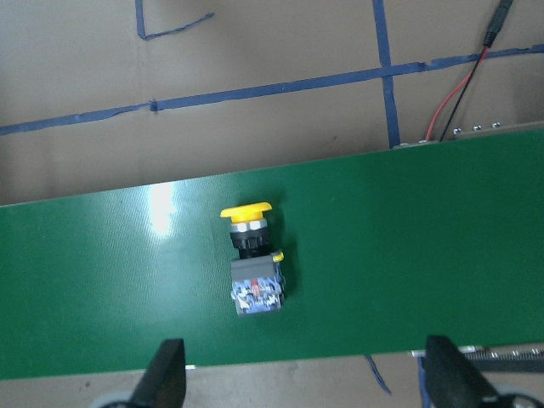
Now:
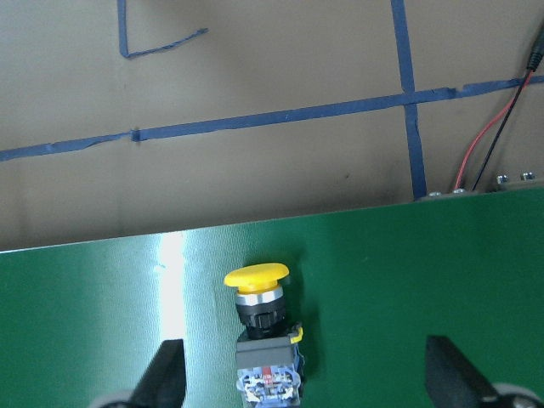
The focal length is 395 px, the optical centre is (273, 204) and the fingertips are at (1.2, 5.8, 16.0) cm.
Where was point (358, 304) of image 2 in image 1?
[329, 235]
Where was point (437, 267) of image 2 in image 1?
[398, 203]
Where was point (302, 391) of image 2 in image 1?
[282, 302]
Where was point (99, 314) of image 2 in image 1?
[117, 250]
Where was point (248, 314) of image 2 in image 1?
[240, 239]
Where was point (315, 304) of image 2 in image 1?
[293, 236]
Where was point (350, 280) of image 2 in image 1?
[323, 216]
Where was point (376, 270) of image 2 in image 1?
[346, 207]
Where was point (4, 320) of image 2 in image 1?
[37, 256]
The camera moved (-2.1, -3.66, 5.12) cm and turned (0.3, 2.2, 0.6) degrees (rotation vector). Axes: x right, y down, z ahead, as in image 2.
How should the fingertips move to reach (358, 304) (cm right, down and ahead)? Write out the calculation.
Same point in image 1: (329, 235)
Lens distortion: small
With the camera's turn undone = (329, 235) rotated by (-0.3, -2.2, -0.6) degrees = (314, 236)
Disparity in y = 236 - 304 = -68 px
Pixels from centre = 236 - 204 = 32 px
Depth = (focal length * move down - pixels from centre * move ahead) / disparity = (395 * (-3.66) - 32 * 5.12) / (-68) = (-1445.7 - 163.84) / (-68) = -1609.54 / (-68) = 23.7 cm
Right of the camera = (x - centre x) * depth / focal length = (358 - 273) * 23.7 / 395 = 5.1 cm
Down from the camera = (y - centre y) * depth / focal length = (304 - 204) * 23.7 / 395 = 6.0 cm
From the fingertips = (right, down, depth) - fingertips = (5.1, 6.0, 23.7) - (1.2, 5.8, 16.0) = (3.9, 0.2, 7.7) cm
Is that point where the fingertips would close? no
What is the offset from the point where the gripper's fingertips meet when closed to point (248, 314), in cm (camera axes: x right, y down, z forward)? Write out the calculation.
Same point in image 1: (240, 239)
Lens distortion: small
With the camera's turn undone = (240, 239) rotated by (-0.3, -2.2, -0.6) degrees = (225, 242)
Disparity in y = 242 - 314 = -72 px
Pixels from centre = 242 - 204 = 38 px
Depth = (focal length * move down - pixels from centre * move ahead) / disparity = (395 * (-3.66) - 38 * 5.12) / (-72) = (-1445.7 - 194.56) / (-72) = -1640.26 / (-72) = 22.8 cm
Right of the camera = (x - centre x) * depth / focal length = (248 - 273) * 22.8 / 395 = -1.4 cm
Down from the camera = (y - centre y) * depth / focal length = (314 - 204) * 22.8 / 395 = 6.3 cm
From the fingertips = (right, down, depth) - fingertips = (-1.4, 6.3, 22.8) - (1.2, 5.8, 16.0) = (-2.6, 0.5, 6.8) cm
Is that point where the fingertips would close? no
